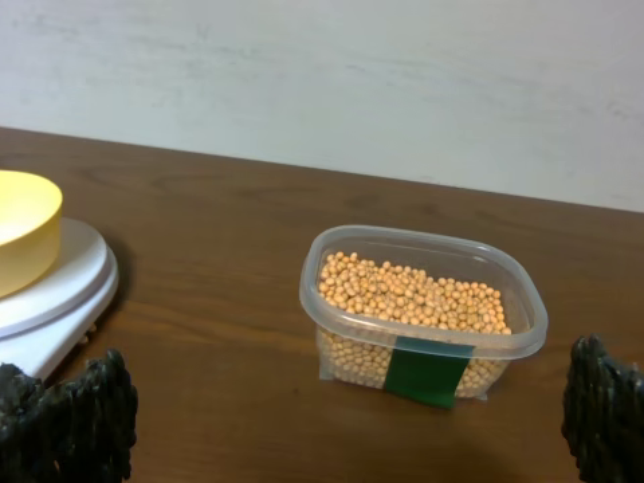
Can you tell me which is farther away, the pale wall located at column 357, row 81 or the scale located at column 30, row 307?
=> the pale wall
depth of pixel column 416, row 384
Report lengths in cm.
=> 27.8 centimetres
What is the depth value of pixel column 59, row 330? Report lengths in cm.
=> 29.0 centimetres
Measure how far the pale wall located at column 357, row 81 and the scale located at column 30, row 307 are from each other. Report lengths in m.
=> 0.431 metres
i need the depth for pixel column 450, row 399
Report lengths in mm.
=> 283 millimetres
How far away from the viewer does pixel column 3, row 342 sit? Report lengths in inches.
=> 10.9 inches
